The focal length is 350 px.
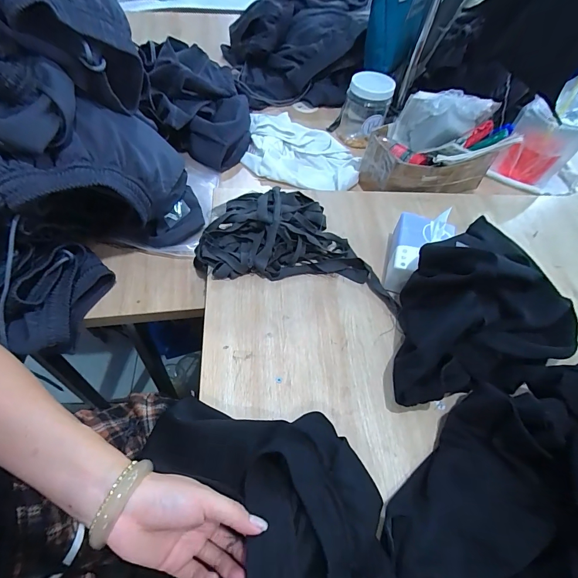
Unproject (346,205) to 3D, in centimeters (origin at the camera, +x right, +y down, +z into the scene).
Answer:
(10.3, -15.0, 66.1)

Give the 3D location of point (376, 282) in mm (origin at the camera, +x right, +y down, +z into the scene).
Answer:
(130, -7, 538)

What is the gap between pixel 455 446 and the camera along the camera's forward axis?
1.282ft

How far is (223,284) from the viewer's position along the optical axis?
51.4 centimetres

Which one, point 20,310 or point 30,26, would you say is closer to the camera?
point 30,26

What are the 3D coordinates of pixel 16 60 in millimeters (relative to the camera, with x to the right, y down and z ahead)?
(-310, -257, 393)

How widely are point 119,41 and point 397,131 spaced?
49.9 cm

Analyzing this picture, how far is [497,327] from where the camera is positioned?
457 mm

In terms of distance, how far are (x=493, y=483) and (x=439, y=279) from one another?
0.233 metres

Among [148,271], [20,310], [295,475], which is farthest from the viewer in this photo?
[148,271]

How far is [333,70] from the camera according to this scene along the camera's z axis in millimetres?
861

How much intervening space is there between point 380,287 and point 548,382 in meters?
0.228

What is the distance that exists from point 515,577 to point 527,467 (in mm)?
105

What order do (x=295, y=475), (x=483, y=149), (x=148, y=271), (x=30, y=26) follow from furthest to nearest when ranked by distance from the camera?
(x=483, y=149), (x=148, y=271), (x=30, y=26), (x=295, y=475)

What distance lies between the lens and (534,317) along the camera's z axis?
1.515 ft

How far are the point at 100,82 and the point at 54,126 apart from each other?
0.327 ft

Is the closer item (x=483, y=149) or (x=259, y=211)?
(x=259, y=211)

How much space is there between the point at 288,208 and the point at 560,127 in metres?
0.563

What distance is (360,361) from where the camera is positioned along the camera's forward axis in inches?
18.21

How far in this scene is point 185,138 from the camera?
28.47 inches

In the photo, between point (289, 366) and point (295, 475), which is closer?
point (295, 475)

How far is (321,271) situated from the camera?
0.542m

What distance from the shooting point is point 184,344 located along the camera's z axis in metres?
1.039
